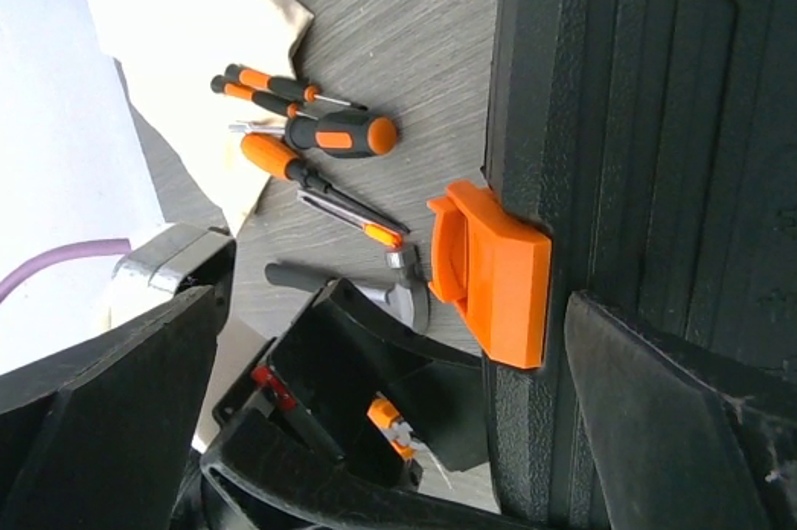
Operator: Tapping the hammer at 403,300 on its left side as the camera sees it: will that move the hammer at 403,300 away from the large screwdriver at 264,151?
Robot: yes
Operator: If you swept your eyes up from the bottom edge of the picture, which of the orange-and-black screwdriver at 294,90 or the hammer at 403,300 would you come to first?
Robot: the hammer
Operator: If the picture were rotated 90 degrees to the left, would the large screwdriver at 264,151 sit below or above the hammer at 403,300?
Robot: below
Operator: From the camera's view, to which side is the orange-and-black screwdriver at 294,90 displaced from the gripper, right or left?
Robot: left
